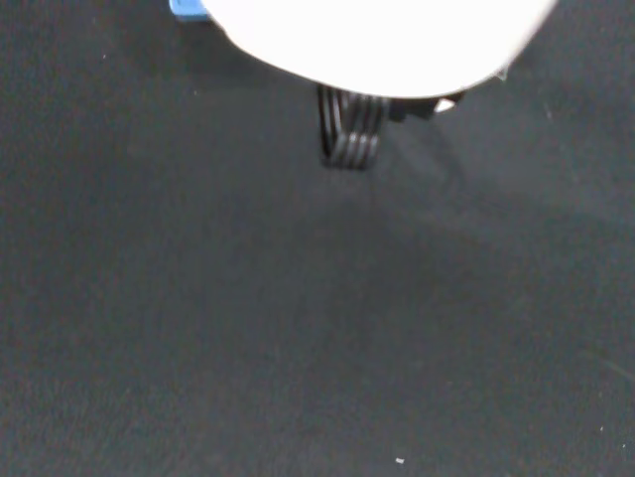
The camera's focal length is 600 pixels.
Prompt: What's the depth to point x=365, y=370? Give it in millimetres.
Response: About 254 mm from the camera.

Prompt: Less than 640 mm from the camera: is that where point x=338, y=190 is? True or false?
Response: True.

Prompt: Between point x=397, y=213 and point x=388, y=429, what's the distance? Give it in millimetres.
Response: They're about 91 mm apart.

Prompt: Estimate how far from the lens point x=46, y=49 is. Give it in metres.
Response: It's roughly 0.270 m from the lens.

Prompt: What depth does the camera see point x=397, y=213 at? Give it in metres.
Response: 0.266 m, roughly.

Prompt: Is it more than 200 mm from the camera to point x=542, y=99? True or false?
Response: True.

